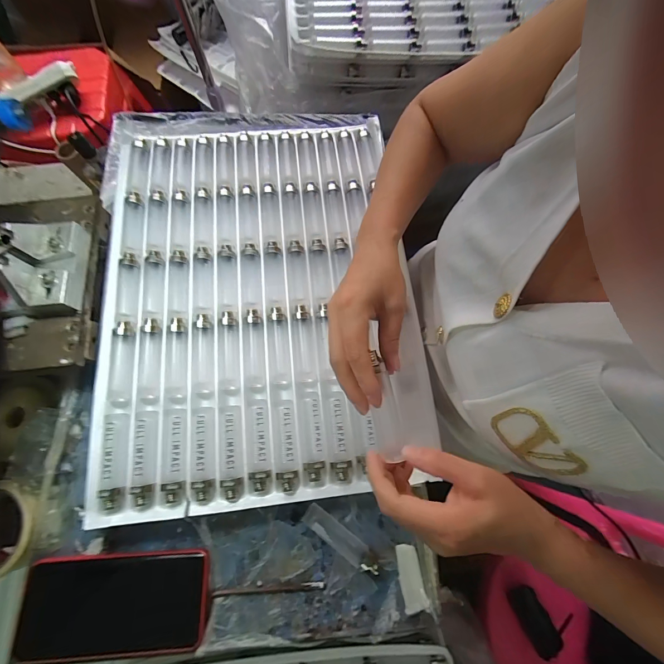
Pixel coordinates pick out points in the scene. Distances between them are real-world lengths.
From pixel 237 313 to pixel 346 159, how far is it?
250 millimetres

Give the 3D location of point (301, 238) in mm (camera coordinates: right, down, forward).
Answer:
(-37, -113, 383)

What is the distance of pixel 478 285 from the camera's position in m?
0.261

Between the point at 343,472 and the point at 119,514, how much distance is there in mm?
210

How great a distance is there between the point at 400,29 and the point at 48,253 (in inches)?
22.36

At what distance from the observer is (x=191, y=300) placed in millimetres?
346

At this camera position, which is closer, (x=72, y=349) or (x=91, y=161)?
(x=72, y=349)

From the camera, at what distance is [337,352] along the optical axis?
0.243m

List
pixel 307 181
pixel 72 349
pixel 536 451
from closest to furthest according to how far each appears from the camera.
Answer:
1. pixel 536 451
2. pixel 72 349
3. pixel 307 181

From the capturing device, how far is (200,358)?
1.099 feet

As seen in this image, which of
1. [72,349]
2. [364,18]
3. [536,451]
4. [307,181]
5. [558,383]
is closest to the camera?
[558,383]

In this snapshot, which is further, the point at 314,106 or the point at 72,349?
the point at 314,106

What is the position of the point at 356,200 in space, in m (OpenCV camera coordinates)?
(0.031, -0.168, 0.405)

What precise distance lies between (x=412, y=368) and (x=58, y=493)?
0.389m

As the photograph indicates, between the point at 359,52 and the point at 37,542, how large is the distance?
72.4 centimetres

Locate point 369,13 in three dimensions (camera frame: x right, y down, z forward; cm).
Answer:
(5.7, -48.9, 48.5)

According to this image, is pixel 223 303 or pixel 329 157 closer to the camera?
pixel 223 303

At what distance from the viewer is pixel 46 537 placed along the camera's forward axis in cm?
30.5

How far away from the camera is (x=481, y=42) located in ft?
1.595

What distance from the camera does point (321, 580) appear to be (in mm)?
313

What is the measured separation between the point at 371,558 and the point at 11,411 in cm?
45.1

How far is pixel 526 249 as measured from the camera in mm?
222

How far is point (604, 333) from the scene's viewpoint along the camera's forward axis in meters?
0.189
